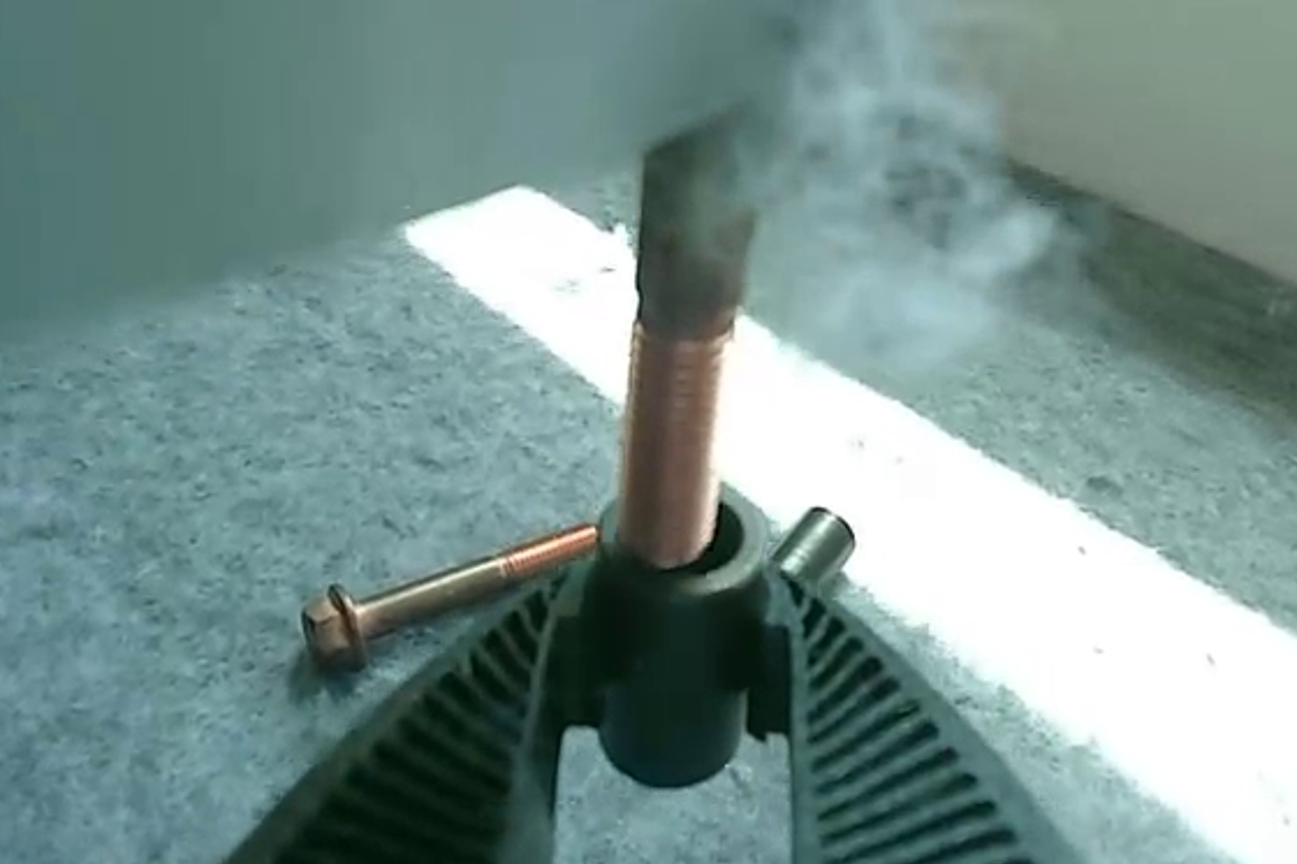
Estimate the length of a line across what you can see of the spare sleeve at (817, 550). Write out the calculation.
Actual size ≈ 1.6 cm
Opposite edges: (793, 531), (840, 568)
Apparent size = √((840 - 793)² + (568 - 531)²) = 60 px
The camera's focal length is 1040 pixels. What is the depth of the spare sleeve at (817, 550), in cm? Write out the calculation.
Distance = focal length × actual size / apparent size = 1040 × 1.6 / 60 = 27.7 cm
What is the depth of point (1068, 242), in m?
0.435
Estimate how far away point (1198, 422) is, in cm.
35.3
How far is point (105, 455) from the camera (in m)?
0.283
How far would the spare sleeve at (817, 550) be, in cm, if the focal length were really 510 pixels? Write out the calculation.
Distance = focal length × actual size / apparent size = 510 × 1.6 / 60 = 13.6 cm
